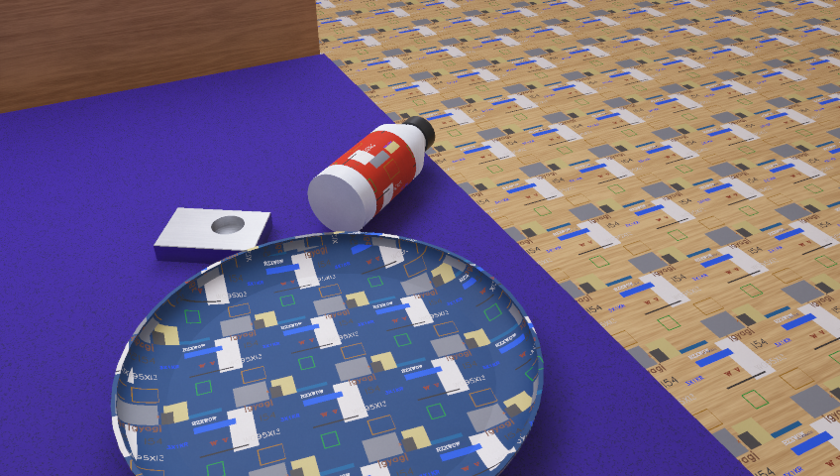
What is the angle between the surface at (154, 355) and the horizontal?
around 26°
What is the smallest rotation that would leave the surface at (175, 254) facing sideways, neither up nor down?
around 0°
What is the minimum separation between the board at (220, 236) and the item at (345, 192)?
around 0.029 metres
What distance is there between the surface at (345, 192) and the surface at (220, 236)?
around 0.092 metres
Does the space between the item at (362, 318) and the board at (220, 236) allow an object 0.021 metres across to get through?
no
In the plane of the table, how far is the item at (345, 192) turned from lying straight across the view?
around 61°
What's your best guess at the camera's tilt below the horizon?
around 36°
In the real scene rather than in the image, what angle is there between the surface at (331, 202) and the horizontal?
around 90°
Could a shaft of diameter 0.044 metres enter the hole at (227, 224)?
no
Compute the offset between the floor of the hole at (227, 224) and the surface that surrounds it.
around 0.008 metres
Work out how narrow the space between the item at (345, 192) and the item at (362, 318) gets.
around 0.018 metres
